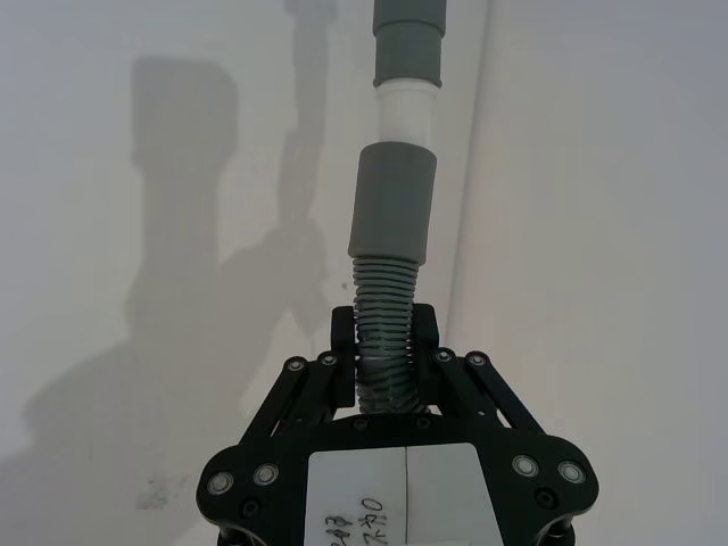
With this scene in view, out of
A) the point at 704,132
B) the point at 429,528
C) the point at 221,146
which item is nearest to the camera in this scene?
the point at 429,528

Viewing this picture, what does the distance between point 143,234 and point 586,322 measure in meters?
0.36

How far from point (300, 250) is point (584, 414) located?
28.1 centimetres

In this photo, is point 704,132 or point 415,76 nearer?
point 415,76

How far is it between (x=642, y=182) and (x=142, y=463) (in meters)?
0.42

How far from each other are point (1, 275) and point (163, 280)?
64 millimetres

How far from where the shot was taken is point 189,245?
23.4 cm

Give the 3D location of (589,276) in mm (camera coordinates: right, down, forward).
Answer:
(200, 4, 398)

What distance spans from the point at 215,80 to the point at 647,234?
0.35 metres

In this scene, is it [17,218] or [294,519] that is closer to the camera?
[294,519]

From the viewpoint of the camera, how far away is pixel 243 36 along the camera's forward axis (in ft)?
0.81

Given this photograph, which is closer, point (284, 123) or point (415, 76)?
point (415, 76)

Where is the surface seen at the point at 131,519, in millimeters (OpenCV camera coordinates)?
(-119, 125, 223)

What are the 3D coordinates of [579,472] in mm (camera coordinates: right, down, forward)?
(50, 47, 103)

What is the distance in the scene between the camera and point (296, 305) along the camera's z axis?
276 millimetres

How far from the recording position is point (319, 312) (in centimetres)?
28.7

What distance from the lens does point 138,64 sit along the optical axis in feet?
0.70

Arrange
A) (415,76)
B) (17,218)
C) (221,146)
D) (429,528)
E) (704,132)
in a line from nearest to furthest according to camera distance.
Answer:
(429,528)
(415,76)
(17,218)
(221,146)
(704,132)

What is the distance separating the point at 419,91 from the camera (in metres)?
0.16

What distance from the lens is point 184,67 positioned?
0.746ft

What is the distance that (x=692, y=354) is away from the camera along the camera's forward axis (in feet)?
1.09

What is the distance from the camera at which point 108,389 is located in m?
0.21

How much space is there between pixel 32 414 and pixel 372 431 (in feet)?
0.57
